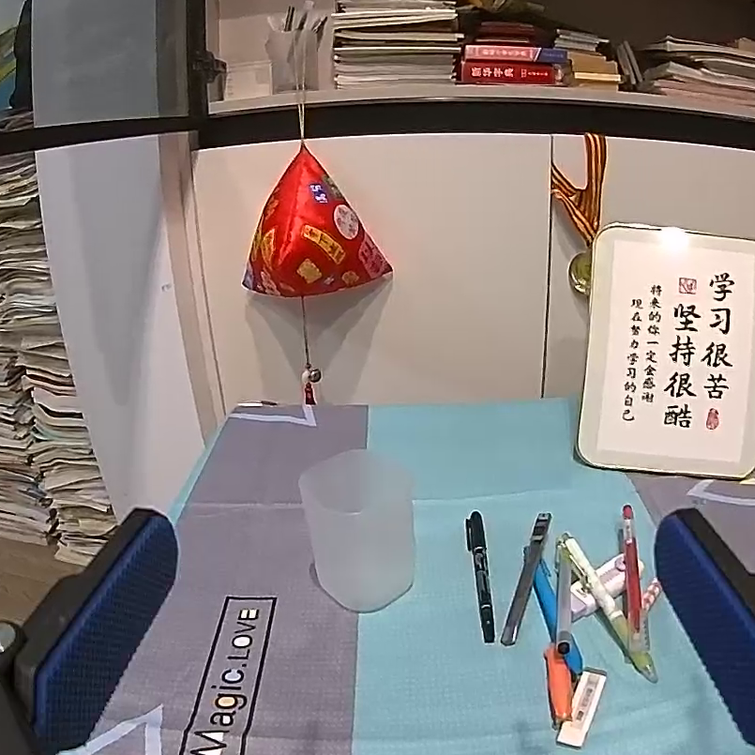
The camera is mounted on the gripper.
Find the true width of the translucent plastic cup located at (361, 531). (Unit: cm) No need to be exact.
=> 7 cm
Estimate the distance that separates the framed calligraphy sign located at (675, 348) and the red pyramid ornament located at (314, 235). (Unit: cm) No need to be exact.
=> 43 cm
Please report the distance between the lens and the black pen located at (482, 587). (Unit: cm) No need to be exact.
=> 40 cm
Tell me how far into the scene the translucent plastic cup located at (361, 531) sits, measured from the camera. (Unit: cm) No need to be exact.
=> 35 cm
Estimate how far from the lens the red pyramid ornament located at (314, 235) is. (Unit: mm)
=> 682 mm
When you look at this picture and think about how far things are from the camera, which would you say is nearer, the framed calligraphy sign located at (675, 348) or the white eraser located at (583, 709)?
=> the white eraser
